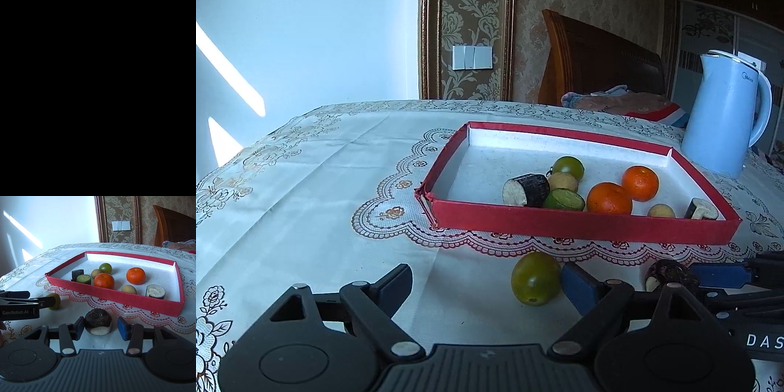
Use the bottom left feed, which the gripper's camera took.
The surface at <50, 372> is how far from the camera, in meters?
0.039
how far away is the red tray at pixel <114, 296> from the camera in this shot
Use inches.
7.8
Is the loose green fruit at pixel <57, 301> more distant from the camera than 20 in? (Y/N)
N
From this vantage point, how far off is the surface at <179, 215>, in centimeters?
84.8
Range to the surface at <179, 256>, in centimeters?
39.1
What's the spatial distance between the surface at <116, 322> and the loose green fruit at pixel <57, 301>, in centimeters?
11.5
